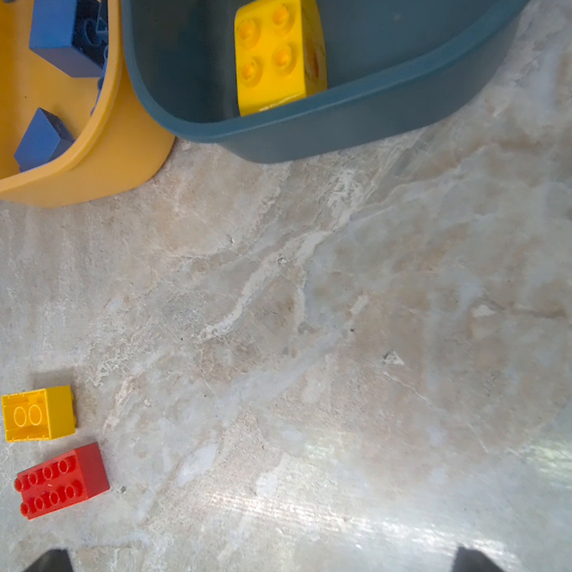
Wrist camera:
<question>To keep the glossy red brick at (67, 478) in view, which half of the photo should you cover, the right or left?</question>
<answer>right</answer>
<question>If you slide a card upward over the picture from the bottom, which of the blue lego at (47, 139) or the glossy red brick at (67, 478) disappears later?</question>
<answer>the blue lego</answer>
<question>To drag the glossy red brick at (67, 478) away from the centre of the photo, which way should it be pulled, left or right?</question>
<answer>left</answer>
